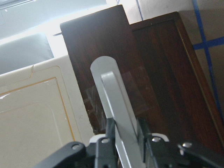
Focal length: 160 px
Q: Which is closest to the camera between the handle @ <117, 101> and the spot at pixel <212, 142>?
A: The handle @ <117, 101>
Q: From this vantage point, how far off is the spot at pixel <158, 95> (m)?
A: Approx. 0.281 m
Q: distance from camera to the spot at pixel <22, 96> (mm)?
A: Approx. 279 mm
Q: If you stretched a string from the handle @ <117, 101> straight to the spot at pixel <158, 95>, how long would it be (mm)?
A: Approx. 148 mm
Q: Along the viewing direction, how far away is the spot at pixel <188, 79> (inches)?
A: Approx. 11.3 in
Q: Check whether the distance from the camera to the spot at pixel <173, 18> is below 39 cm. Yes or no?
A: Yes
